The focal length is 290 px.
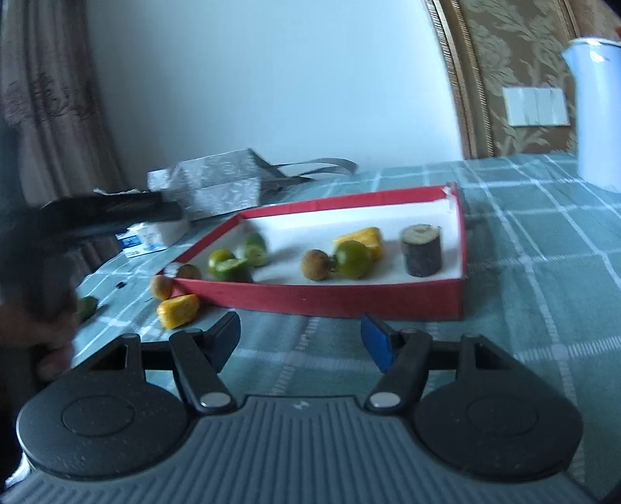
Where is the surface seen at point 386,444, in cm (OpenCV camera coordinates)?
(1.6, 3.7, 4.3)

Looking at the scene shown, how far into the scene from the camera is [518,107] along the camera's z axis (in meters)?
0.444

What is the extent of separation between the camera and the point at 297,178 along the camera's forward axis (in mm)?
635

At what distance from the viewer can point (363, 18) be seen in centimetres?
54.3

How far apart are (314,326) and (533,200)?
316 millimetres

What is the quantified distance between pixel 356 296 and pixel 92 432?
0.571ft

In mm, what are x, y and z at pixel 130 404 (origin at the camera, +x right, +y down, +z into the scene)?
(-37, 34, 48)

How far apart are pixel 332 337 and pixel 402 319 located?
0.168 ft

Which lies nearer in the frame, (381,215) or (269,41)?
(381,215)

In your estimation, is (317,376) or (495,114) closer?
(317,376)

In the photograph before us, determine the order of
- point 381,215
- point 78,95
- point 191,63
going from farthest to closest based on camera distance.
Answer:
point 78,95, point 191,63, point 381,215

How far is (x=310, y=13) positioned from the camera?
1.895 ft

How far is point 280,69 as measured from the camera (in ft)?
2.246

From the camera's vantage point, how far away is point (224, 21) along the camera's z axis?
2.134ft

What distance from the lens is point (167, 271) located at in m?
0.307

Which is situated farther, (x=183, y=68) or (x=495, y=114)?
(x=183, y=68)

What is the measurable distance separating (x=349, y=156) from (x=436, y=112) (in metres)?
0.264

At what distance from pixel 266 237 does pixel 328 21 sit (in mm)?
606

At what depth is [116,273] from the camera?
1.537ft

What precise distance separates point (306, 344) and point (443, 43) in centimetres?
63.0

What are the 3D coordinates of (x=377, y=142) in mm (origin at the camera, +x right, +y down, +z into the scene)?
(200, -272, 697)

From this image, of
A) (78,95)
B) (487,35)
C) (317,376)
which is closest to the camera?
(317,376)

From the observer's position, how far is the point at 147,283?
384 millimetres
